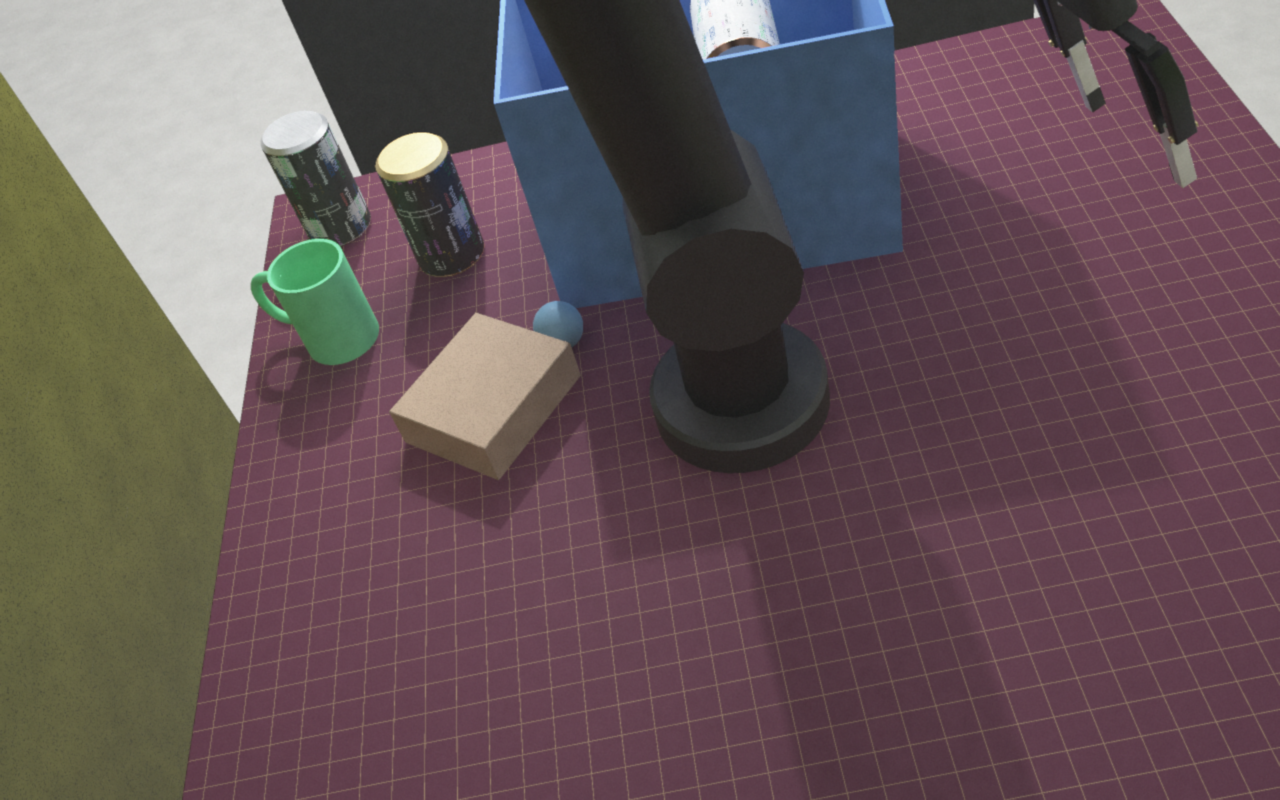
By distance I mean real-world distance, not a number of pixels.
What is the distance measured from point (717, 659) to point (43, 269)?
77.0 cm

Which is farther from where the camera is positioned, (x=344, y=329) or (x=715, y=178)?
(x=344, y=329)

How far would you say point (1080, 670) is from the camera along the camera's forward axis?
2.476 feet

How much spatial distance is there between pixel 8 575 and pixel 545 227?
529 mm

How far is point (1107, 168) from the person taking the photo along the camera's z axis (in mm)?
1053

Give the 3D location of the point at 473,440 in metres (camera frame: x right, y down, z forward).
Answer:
(-0.129, 0.031, 0.929)

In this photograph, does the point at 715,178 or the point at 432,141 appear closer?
the point at 715,178

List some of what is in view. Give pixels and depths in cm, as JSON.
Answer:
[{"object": "box", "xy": [486, 394], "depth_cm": 95.9}, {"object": "can", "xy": [430, 204], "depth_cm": 106.3}]

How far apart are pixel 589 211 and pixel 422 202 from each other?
16.8 cm

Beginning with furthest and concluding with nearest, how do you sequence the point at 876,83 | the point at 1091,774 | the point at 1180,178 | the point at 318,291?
the point at 318,291 > the point at 876,83 > the point at 1180,178 > the point at 1091,774

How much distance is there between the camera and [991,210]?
3.432 feet

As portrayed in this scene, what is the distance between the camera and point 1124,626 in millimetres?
768

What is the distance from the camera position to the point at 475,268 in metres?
1.13

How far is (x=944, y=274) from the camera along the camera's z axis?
100.6 cm

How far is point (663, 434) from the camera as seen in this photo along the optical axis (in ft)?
3.04

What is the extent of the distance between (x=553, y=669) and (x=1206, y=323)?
0.56 m

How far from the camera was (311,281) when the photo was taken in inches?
42.70

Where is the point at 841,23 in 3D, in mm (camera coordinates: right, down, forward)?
(182, -341, 1088)
